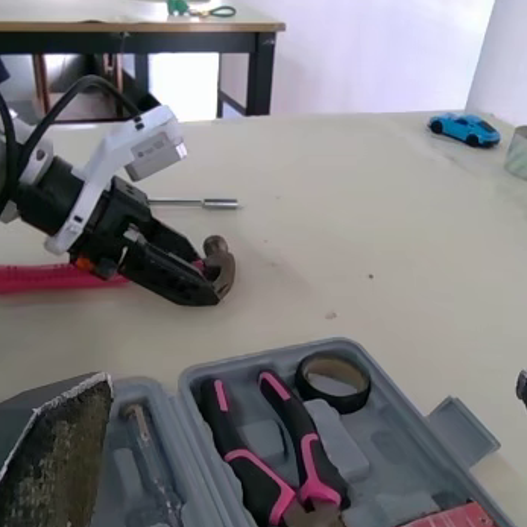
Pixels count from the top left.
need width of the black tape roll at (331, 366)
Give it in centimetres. 4.3
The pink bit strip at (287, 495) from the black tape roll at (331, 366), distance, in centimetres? 10.3
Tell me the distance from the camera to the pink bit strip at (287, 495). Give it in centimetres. 27.1
